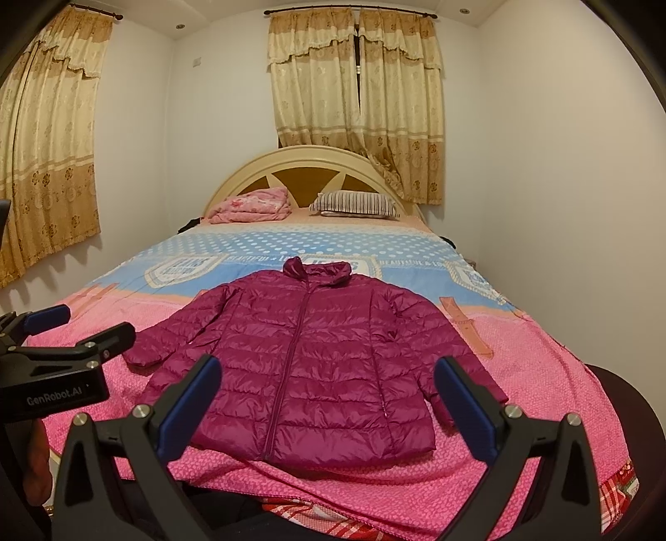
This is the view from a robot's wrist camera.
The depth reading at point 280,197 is 193 cm.
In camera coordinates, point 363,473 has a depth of 25 cm.
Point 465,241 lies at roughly 206 cm from the camera.
